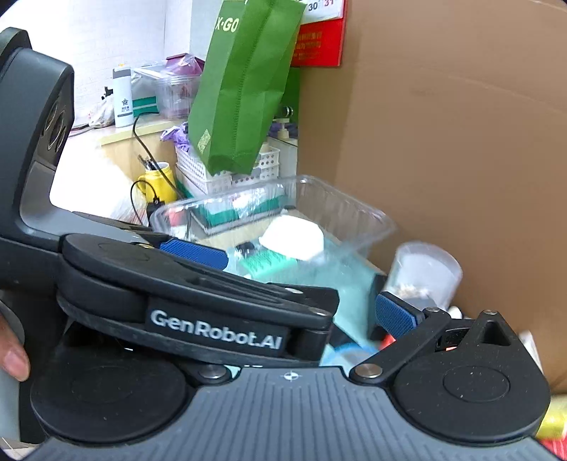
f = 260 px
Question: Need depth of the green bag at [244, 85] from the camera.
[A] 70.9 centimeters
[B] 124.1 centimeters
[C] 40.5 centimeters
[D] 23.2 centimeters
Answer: C

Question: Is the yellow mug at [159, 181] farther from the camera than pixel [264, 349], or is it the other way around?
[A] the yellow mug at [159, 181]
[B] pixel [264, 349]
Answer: A

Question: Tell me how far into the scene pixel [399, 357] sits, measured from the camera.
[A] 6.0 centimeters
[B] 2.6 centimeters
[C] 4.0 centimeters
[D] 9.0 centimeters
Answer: A

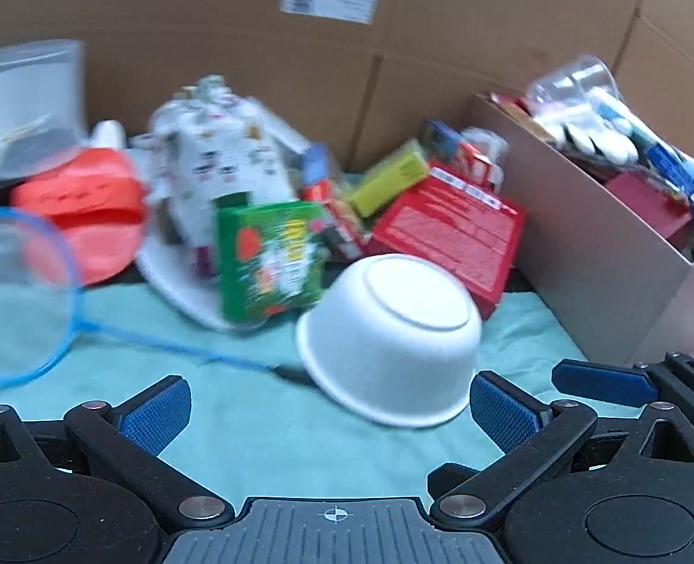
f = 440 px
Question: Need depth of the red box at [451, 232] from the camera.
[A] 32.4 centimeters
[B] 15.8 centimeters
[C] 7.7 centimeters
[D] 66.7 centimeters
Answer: A

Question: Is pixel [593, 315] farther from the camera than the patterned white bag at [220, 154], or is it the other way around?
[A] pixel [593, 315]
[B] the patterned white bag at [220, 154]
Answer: A

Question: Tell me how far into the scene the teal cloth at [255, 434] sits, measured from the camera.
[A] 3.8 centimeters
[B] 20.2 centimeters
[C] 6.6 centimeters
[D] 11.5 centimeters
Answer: B

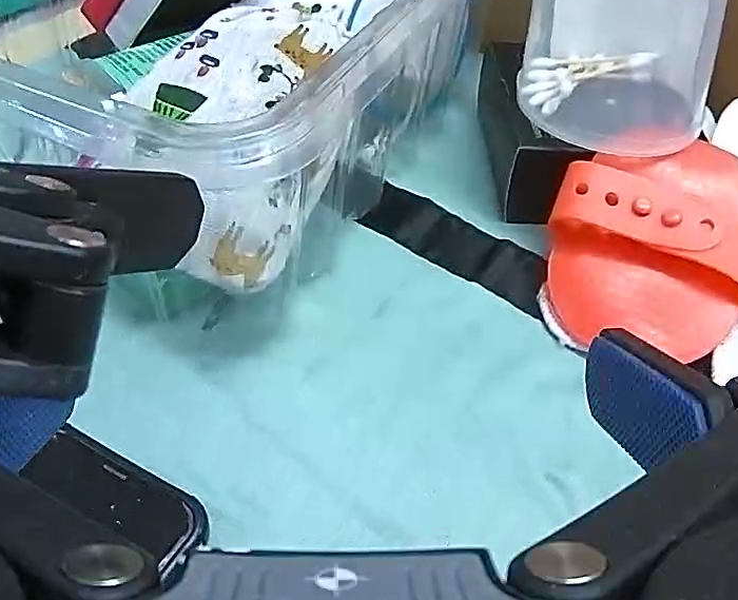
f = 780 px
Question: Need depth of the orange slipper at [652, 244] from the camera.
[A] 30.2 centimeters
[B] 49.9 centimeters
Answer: A

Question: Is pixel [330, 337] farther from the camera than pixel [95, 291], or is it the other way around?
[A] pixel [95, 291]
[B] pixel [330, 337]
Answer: B

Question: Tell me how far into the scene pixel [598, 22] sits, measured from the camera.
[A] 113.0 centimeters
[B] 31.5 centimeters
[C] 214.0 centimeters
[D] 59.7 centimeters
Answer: B

